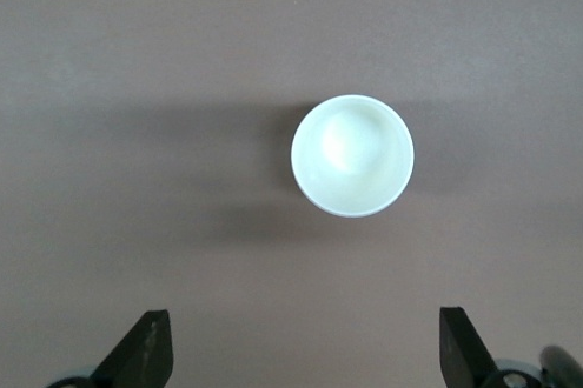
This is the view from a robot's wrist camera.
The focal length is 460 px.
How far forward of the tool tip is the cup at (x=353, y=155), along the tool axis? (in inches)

8.0

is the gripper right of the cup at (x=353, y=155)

no

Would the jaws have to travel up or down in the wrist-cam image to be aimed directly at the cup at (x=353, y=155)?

up

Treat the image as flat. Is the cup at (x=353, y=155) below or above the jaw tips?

above

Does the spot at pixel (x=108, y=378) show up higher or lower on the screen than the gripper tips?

lower

